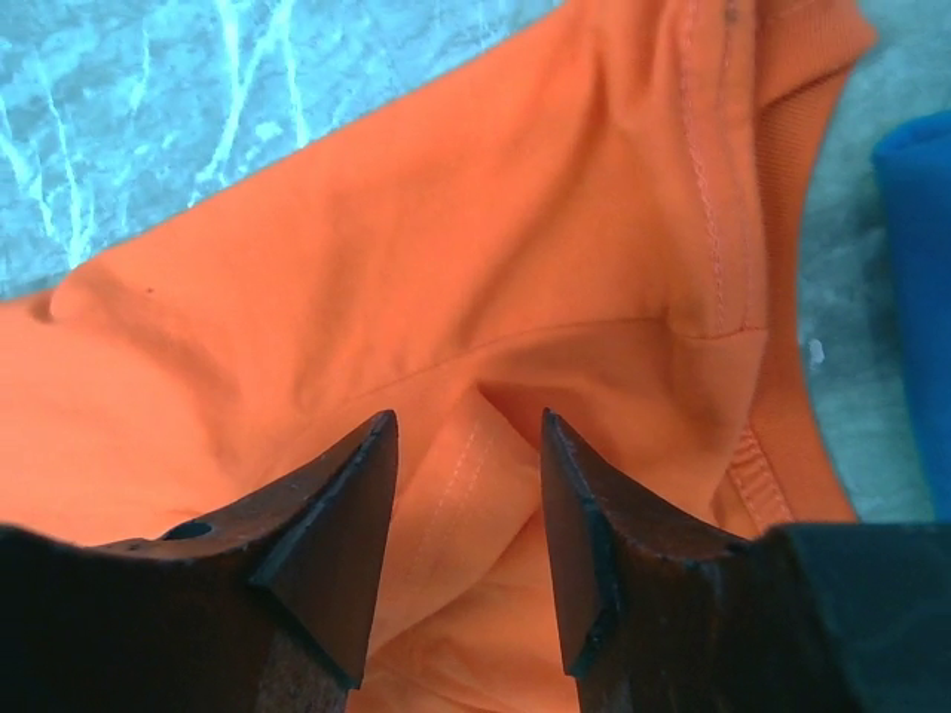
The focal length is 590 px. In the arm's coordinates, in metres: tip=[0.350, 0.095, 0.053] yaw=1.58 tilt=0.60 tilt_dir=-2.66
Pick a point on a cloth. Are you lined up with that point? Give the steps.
Cloth: at (913, 156)
Going straight down, the gripper lands at: (501, 382)
Error right in the picture: about 0.093 m
Error up in the picture: about 0.066 m
Picture right, in the arm's axes = (cos(yaw), sin(yaw)) = (cos(1.58), sin(1.58)) = (-0.009, 1.000)
Picture up, in the arm's axes = (-sin(yaw), cos(yaw)) = (-1.000, -0.009)
Move = error right * picture right + error up * picture up = 0.093 * (-0.009, 1.000) + 0.066 * (-1.000, -0.009) = (-0.067, 0.092) m
New position = tip + move = (0.350, 0.095) + (-0.067, 0.092) = (0.283, 0.187) m
Distance to move = sqrt((-0.067)^2 + 0.092^2) = 0.114 m
Lined up (within 0.02 m)? 0.114 >= 0.02, so no
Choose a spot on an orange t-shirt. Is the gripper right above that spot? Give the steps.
Orange t-shirt: at (556, 229)
Going straight down, the gripper lands at: (501, 382)
Error right in the picture: about 0.014 m
Error up in the picture: about 0.046 m
Picture right, in the arm's axes = (cos(yaw), sin(yaw)) = (cos(1.58), sin(1.58)) = (-0.009, 1.000)
Picture up, in the arm's axes = (-sin(yaw), cos(yaw)) = (-1.000, -0.009)
Move = error right * picture right + error up * picture up = 0.014 * (-0.009, 1.000) + 0.046 * (-1.000, -0.009) = (-0.046, 0.014) m
New position = tip + move = (0.350, 0.095) + (-0.046, 0.014) = (0.304, 0.109) m
Distance to move = sqrt((-0.046)^2 + 0.014^2) = 0.048 m
Lined up (within 0.02 m)? 0.048 >= 0.02, so no
